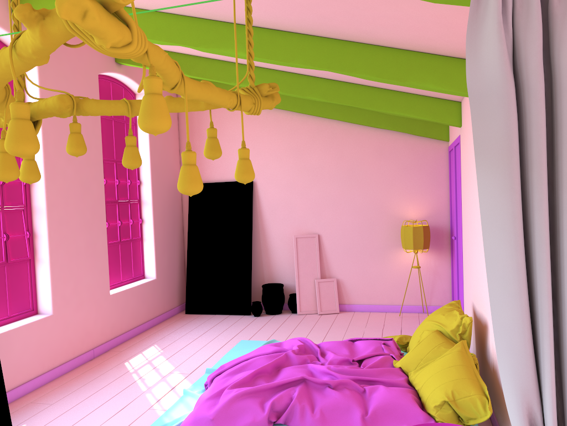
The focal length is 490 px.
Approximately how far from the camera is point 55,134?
219 inches

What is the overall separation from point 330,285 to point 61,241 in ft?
13.6

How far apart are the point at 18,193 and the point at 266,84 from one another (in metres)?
3.85

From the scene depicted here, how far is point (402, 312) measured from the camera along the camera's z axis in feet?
25.6

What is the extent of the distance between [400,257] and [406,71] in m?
4.23

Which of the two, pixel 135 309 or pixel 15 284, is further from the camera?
pixel 135 309

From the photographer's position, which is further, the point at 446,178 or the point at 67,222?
the point at 446,178

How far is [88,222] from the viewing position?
6.11 meters

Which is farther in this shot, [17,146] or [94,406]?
[94,406]

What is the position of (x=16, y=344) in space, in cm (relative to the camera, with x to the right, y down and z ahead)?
(-269, 127, 495)

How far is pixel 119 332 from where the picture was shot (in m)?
6.69

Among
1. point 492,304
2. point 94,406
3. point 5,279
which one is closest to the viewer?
point 492,304

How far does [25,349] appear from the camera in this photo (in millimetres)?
5051

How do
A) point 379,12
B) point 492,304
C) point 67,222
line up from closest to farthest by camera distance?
1. point 492,304
2. point 379,12
3. point 67,222

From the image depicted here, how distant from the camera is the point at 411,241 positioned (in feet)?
23.7

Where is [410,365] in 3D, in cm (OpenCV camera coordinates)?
(108, 125, 418)

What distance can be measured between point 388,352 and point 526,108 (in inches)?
134

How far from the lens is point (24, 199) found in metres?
5.36

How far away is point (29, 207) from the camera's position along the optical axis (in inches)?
214

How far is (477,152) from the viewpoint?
77.4 inches

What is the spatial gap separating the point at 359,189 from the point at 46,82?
468 cm

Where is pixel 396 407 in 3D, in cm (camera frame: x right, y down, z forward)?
(82, 138, 359)

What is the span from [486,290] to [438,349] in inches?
25.8
